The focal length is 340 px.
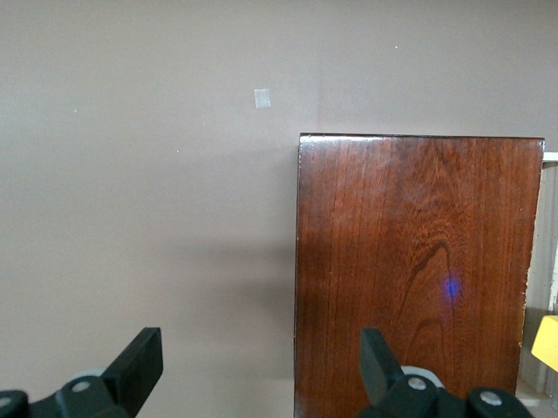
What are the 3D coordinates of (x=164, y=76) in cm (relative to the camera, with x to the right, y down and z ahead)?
(-19.3, -22.5, 55.2)

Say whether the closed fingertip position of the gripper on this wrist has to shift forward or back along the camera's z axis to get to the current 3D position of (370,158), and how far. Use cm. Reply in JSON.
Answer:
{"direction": "forward", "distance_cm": 19.3}

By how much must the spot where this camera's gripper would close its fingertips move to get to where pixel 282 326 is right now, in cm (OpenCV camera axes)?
(1.1, 14.2, 43.8)

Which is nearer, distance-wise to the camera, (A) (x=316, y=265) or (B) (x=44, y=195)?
(A) (x=316, y=265)

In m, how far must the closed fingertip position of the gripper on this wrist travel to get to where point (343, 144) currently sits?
0.245

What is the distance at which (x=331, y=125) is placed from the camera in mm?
556

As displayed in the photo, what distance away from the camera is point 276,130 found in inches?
22.02

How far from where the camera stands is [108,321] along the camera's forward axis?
24.00 inches

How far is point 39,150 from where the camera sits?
57.3 cm

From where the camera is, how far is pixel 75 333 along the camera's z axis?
0.615 meters

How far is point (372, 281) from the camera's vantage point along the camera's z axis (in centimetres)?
37.3

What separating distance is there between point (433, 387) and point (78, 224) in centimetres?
63.2

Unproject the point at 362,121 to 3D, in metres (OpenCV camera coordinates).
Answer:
(0.132, -0.150, 0.554)

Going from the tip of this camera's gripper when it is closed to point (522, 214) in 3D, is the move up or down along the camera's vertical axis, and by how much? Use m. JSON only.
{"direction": "up", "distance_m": 0.060}

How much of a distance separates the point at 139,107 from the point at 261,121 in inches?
8.07

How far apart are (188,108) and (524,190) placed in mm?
482

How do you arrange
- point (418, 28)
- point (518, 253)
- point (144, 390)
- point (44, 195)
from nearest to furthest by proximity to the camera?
point (144, 390), point (518, 253), point (418, 28), point (44, 195)

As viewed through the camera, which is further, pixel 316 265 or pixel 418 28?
pixel 418 28

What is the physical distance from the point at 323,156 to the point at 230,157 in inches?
9.80

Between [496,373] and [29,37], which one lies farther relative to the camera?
[29,37]

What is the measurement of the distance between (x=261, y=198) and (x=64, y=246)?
0.362m

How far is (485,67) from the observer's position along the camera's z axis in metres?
0.539

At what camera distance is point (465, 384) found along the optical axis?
1.271 ft

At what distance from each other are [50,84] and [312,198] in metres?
0.503

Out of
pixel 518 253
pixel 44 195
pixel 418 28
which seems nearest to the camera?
pixel 518 253

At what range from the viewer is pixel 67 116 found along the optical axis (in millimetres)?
564

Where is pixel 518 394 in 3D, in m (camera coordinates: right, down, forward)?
(0.307, 0.237, 0.436)
